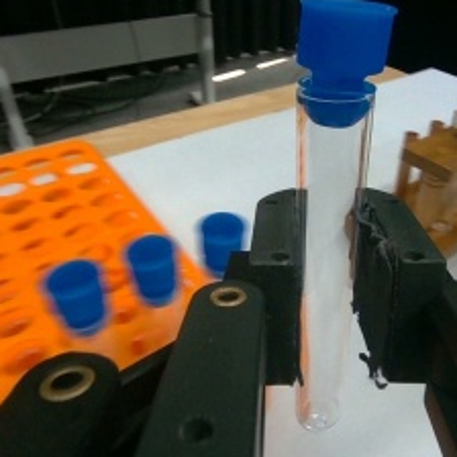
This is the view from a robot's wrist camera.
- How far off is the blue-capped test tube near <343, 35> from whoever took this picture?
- 59 mm.
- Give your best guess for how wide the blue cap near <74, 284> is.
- 13 mm.
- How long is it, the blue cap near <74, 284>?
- 21 mm.
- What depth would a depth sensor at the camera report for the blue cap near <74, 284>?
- 124 mm.
